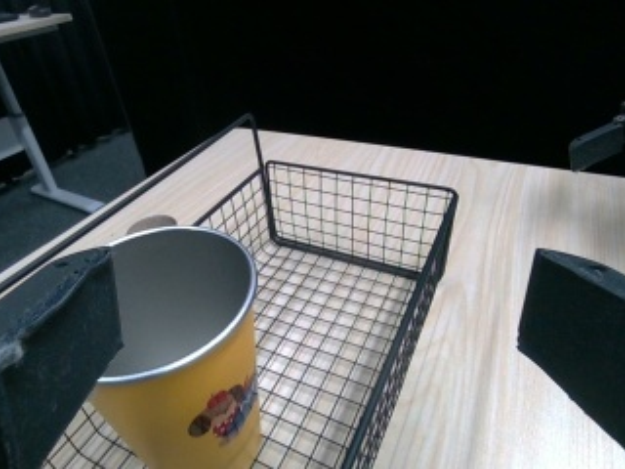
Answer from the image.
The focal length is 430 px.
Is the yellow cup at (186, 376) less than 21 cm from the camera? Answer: Yes.
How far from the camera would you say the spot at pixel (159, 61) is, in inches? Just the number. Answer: 55
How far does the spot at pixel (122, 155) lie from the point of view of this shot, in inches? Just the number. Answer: 87
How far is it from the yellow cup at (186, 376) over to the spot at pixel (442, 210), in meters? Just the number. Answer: 0.32
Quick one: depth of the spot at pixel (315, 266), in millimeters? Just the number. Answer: 347
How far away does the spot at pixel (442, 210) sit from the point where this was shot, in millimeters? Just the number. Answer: 404
